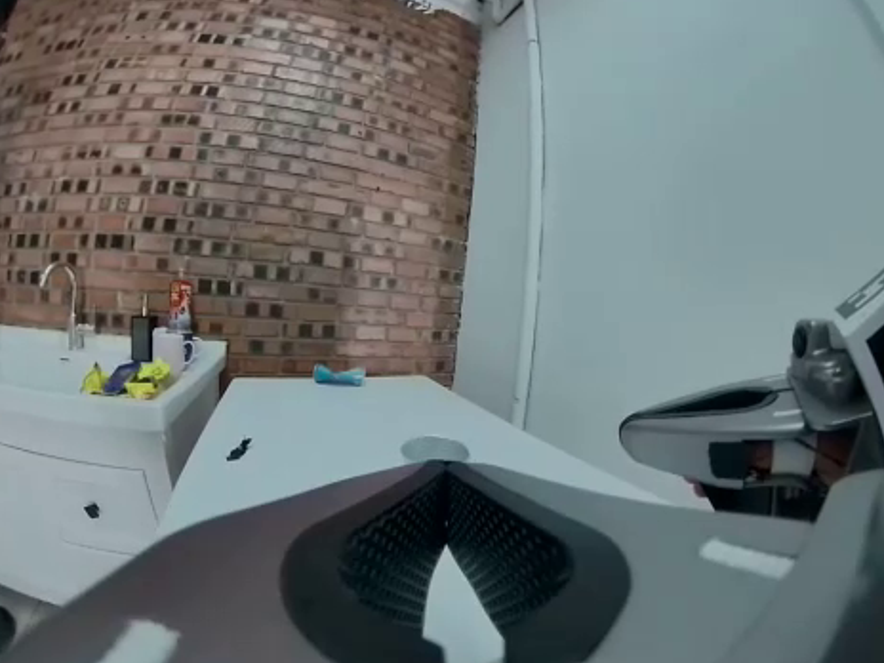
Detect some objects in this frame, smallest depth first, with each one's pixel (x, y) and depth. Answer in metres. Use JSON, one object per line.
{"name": "red bottle", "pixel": [181, 288], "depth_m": 0.646}
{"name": "blue cloth", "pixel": [321, 374], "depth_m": 0.746}

